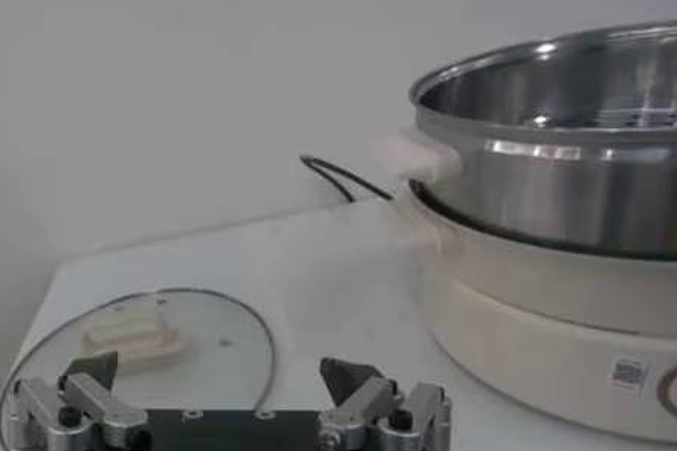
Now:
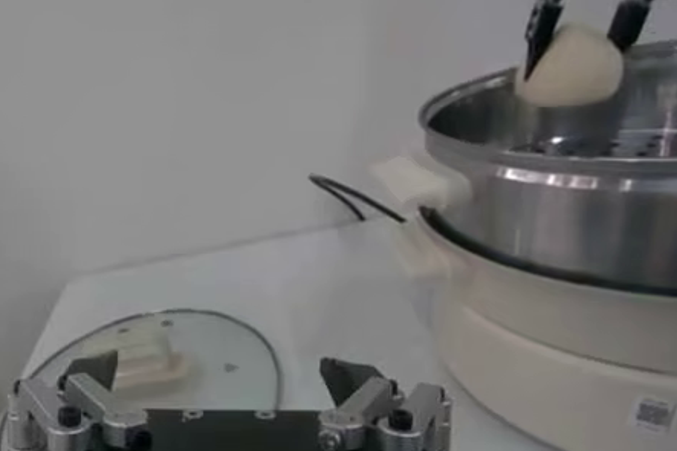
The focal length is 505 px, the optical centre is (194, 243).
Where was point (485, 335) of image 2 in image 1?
[472, 305]
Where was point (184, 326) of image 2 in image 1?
[179, 304]
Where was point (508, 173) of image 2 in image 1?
[495, 146]
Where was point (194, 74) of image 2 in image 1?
[187, 55]
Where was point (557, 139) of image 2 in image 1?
[541, 119]
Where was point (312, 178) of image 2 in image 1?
[302, 158]
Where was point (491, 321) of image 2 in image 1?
[478, 291]
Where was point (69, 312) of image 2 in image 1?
[64, 293]
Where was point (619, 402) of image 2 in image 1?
[596, 364]
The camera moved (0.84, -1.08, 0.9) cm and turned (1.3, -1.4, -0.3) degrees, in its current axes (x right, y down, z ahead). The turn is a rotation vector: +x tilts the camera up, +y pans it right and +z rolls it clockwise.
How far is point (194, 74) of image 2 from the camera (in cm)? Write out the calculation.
In image 1: (187, 55)
Lens distortion: small
Corrected for the turn = (187, 55) rotated by (-1.3, 1.4, 0.3) degrees = (200, 68)
Shift in x = 200 - 194 = 6 px, too small to triangulate
Depth by eye ≈ 66.3 cm
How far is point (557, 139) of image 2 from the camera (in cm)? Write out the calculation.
In image 1: (541, 119)
Lens distortion: small
Corrected for the turn = (541, 119) rotated by (-1.3, 1.4, 0.3) degrees = (558, 131)
Shift in y = 131 - 139 = -8 px, too small to triangulate
Depth by eye ≈ 46.5 cm
